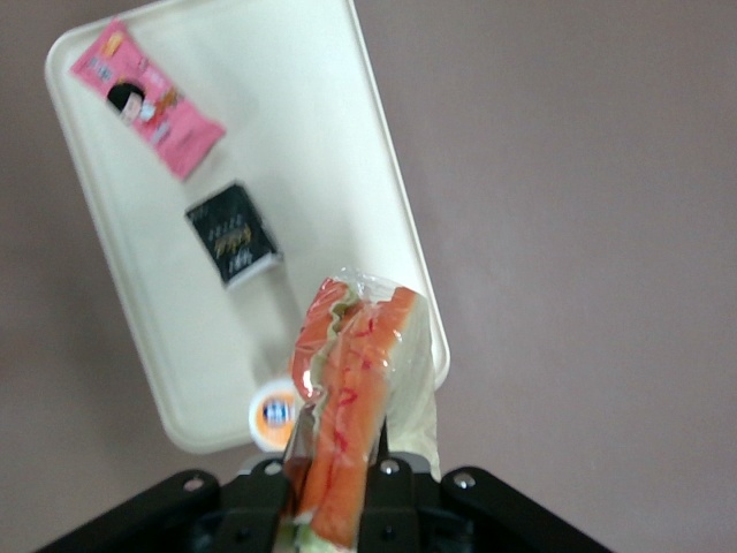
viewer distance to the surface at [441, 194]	0.38 m
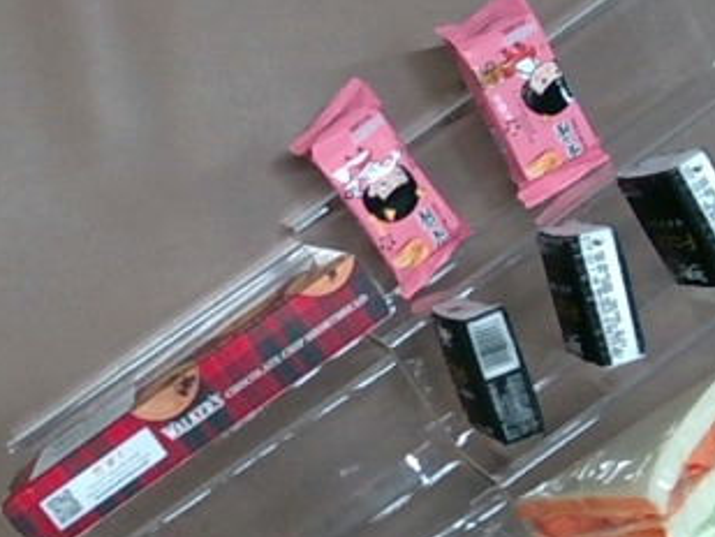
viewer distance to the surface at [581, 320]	0.50 m
